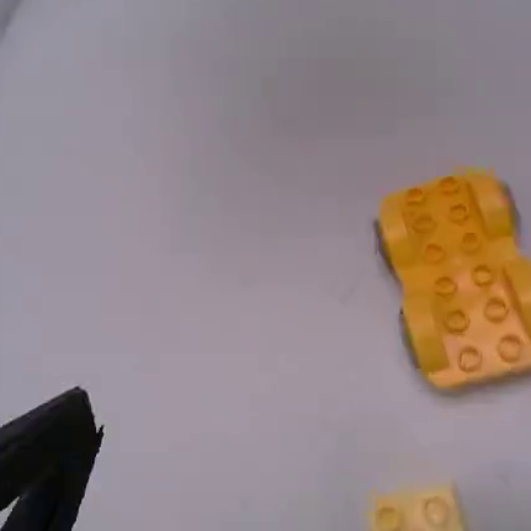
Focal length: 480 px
TCP correction for the block at column 417, row 513 (cm; count right and down as positive) ... [3.1, 8.9]
the block at column 417, row 513 z-depth (cm) ... 16.9
